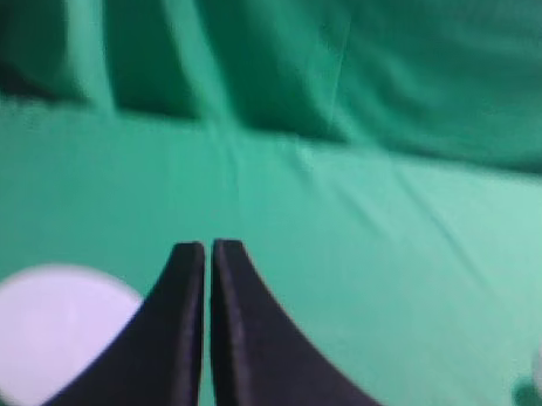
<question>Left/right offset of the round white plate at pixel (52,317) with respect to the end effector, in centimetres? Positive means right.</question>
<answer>-9.9</answer>
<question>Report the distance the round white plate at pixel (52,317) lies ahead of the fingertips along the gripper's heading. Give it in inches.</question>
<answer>7.9</answer>
